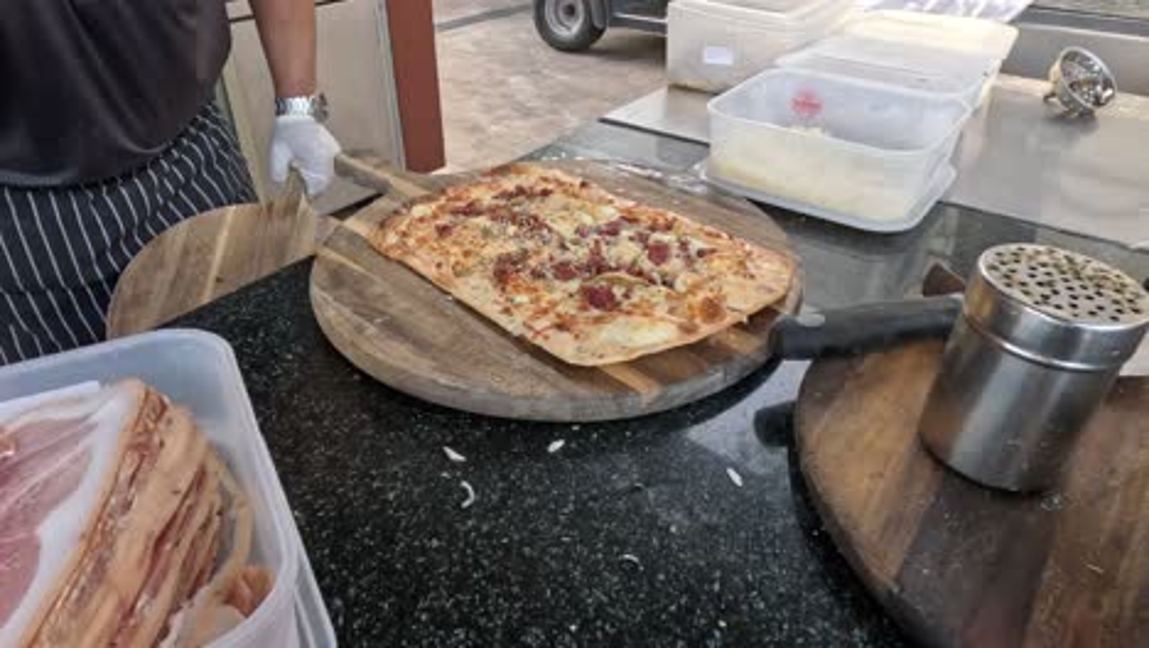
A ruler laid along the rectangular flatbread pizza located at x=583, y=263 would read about 0.350 m.
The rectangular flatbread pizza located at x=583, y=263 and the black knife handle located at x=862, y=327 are 0.269 m apart.
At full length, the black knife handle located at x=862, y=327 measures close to 0.130 m.
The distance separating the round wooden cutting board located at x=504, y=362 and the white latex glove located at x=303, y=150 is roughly 0.541 m.
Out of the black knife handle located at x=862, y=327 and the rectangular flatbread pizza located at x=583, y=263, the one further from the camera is the rectangular flatbread pizza.
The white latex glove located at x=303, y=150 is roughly 0.101 m across.
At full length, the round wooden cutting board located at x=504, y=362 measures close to 0.356 m.
